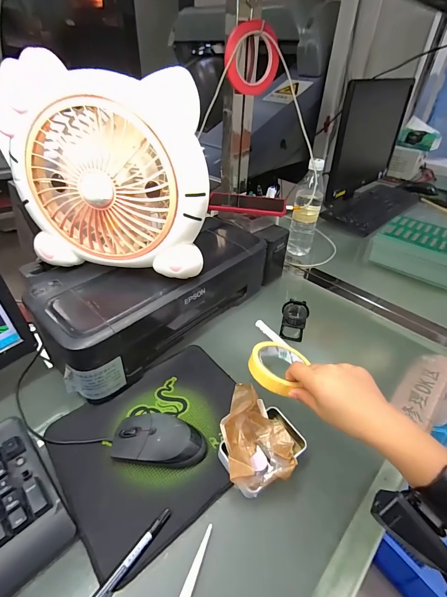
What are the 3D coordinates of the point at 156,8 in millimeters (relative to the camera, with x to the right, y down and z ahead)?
(-445, -1931, 2032)

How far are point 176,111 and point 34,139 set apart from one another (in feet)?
0.58

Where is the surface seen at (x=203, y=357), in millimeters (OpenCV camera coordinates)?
(-33, 98, 510)

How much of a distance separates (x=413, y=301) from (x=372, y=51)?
1.16 metres

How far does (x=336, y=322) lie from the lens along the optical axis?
0.63m

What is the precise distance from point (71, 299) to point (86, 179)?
0.16m

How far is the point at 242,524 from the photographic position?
0.32 metres

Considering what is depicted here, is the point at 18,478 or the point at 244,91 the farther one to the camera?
the point at 244,91

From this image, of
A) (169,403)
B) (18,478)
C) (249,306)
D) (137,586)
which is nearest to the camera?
(137,586)

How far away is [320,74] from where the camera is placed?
4.620 ft

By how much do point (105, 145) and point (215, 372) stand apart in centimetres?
37.8

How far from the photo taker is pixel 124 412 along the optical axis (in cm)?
42.4

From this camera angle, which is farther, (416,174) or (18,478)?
(416,174)

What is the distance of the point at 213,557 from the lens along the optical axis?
30.3 cm

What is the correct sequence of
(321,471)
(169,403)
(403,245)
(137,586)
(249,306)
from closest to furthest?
(137,586)
(321,471)
(169,403)
(249,306)
(403,245)

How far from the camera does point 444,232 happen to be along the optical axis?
737mm

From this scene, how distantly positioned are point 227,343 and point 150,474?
23.7 cm

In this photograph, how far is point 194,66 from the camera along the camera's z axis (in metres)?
1.92

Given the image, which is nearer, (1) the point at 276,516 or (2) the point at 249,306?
(1) the point at 276,516

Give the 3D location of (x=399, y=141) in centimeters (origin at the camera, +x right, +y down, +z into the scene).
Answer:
(75.9, -67.4, 131.3)

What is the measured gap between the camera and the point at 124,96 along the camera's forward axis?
34.1 centimetres

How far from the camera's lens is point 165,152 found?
357 mm

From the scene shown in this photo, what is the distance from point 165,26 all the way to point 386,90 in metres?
2.01
